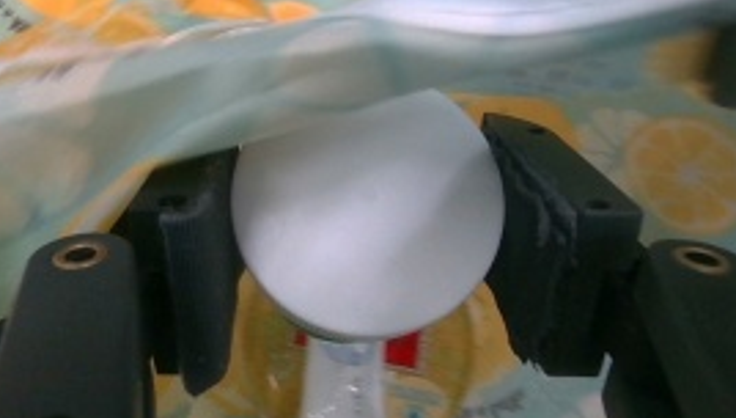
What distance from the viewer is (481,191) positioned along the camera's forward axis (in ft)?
0.32

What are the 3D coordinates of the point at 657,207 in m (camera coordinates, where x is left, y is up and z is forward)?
(-0.106, 0.000, 0.229)

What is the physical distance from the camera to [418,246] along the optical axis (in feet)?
0.30

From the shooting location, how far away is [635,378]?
7.8cm

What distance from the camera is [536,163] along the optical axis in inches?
3.62

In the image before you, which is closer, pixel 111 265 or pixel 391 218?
pixel 111 265

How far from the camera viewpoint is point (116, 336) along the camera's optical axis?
0.06m

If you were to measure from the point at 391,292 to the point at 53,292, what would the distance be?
1.83 inches

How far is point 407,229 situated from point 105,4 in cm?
19.4

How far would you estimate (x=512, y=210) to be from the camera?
96 mm

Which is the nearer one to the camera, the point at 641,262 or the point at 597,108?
the point at 641,262

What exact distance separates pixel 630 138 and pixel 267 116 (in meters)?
0.19

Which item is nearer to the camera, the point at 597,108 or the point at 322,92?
the point at 322,92

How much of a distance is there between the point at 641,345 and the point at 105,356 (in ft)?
0.21

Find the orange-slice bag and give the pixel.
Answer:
(155, 97)

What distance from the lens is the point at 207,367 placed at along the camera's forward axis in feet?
0.27

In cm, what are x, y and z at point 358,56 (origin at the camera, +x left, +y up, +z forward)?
(0.2, 2.1, 8.5)

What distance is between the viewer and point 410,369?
0.565 feet
